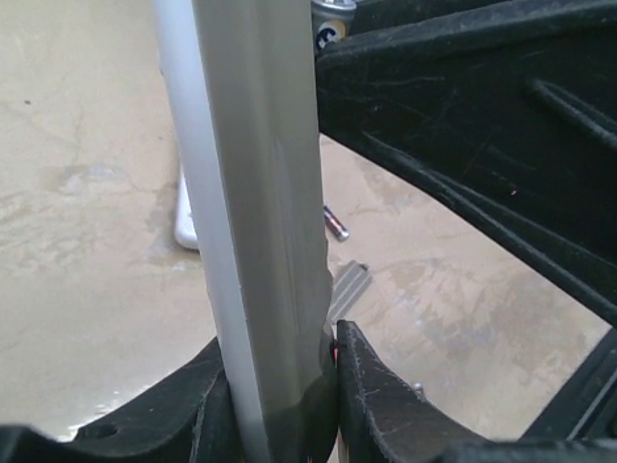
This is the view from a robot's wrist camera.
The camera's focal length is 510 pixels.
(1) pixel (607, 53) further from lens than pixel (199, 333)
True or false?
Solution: false
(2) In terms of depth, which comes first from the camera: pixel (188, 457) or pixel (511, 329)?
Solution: pixel (188, 457)
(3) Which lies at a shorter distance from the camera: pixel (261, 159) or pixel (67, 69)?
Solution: pixel (261, 159)
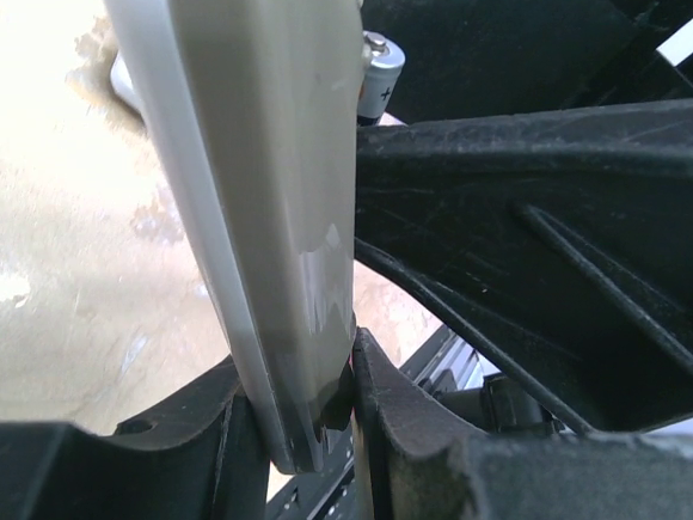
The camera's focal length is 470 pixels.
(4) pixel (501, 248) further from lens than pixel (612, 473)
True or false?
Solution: true
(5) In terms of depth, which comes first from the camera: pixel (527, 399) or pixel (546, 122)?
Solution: pixel (546, 122)
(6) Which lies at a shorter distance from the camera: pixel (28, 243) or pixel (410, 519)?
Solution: pixel (410, 519)
